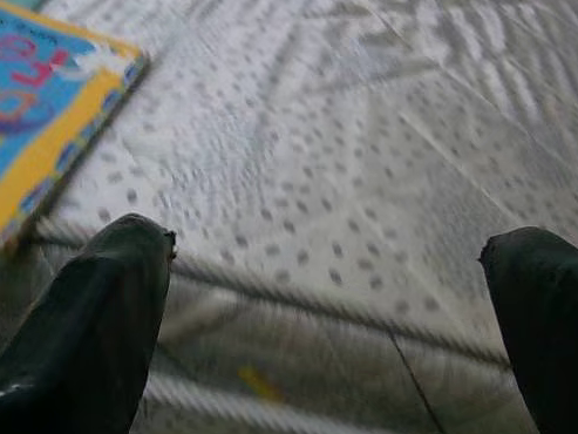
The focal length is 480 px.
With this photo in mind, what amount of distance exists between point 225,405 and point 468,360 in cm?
12.5

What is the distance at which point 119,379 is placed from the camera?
7.4cm

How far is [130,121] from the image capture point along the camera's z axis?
11.21 inches

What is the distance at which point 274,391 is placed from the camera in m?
0.241

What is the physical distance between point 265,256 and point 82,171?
0.105 metres

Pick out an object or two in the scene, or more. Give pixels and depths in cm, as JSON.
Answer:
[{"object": "book", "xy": [0, 108], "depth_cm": 25.2}]

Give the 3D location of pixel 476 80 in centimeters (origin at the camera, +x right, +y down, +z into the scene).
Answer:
(16.8, -12.2, 42.5)

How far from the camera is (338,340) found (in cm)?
23.0

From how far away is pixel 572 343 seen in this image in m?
0.071

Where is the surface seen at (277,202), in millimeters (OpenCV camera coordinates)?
(-6, -8, 269)

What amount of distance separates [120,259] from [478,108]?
0.380 meters

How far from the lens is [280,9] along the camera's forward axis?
423mm

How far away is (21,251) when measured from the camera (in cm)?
21.5

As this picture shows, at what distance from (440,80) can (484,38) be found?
13.1cm

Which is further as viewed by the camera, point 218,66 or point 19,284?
point 218,66

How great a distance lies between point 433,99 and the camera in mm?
385

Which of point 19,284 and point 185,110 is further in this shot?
point 185,110

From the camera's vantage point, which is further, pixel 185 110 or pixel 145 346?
pixel 185 110
